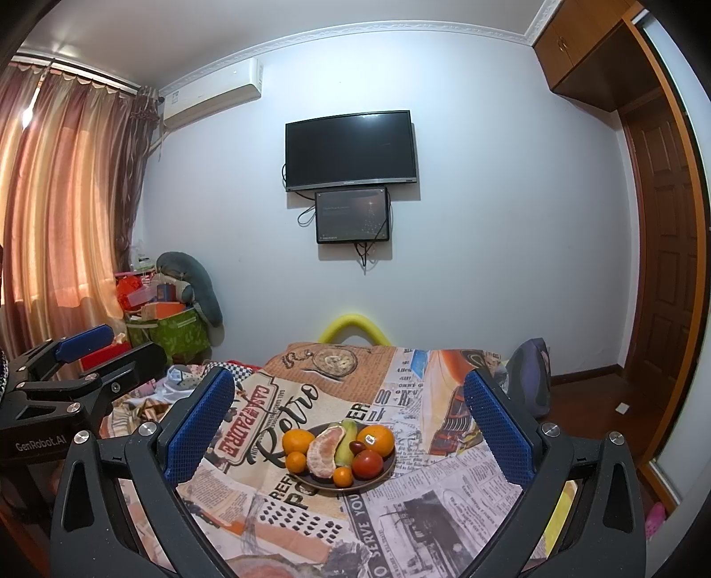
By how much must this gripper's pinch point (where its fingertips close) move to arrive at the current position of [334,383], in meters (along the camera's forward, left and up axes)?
(0.572, 0.036, -0.198)

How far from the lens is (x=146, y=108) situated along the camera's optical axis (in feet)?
4.522

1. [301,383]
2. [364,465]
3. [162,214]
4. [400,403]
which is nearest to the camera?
[364,465]

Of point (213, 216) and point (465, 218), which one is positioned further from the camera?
point (213, 216)

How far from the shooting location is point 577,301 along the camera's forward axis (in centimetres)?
132.4

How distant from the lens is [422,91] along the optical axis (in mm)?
1280

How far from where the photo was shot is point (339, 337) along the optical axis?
63.07 inches

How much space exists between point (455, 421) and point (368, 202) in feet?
3.798

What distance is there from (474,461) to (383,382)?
1.183ft

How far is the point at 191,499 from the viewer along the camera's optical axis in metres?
0.288

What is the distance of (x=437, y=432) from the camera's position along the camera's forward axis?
477 millimetres

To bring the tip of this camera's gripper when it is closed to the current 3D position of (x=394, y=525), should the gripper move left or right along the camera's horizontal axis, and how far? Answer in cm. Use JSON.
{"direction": "right", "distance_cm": 6.5}

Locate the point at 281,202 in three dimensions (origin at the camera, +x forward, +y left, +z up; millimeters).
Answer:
(1547, 396, 551)

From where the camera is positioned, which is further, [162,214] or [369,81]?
[162,214]

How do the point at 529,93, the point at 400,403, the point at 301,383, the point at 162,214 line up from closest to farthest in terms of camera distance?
1. the point at 400,403
2. the point at 301,383
3. the point at 529,93
4. the point at 162,214

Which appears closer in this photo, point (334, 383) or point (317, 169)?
point (334, 383)

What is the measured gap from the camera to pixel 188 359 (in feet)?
4.926

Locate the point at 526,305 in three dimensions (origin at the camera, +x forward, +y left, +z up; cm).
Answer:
(139.8, -107.2, -6.2)

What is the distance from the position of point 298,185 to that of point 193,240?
86.6 cm

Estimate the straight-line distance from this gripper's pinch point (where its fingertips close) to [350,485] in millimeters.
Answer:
346

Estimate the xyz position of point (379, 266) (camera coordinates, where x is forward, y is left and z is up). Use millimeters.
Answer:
(1514, -179, 159)

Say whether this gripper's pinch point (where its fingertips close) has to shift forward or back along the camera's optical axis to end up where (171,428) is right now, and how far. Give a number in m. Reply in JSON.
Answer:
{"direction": "back", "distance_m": 0.059}

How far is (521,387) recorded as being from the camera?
1222 mm

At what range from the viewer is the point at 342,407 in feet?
2.024

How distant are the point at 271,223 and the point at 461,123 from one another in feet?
4.254

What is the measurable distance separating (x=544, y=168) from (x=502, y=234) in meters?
0.553

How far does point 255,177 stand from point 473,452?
1729 millimetres
